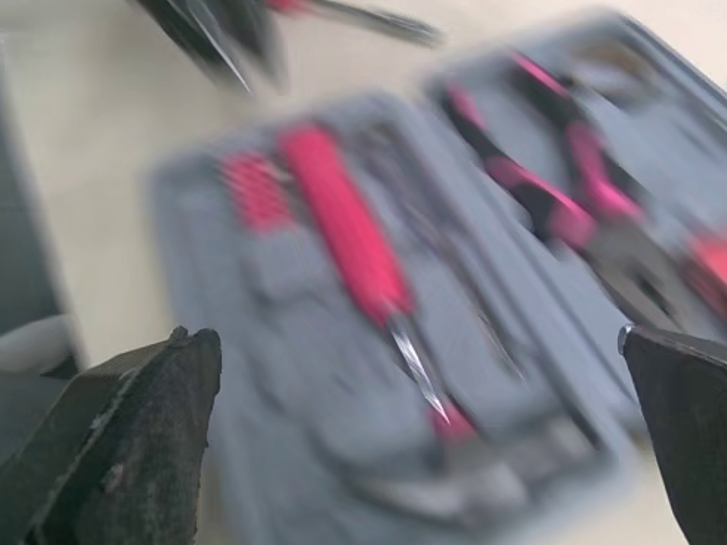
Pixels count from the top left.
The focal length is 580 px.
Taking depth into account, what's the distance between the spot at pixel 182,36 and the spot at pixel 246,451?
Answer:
about 6.1 in
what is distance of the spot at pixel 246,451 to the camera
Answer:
about 7.3 in
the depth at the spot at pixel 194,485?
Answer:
about 3.4 in
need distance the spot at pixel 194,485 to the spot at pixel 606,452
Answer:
about 5.3 in
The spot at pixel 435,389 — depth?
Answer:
about 7.6 in
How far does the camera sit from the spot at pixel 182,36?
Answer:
about 8.7 in
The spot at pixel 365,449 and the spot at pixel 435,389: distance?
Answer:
about 1.2 in
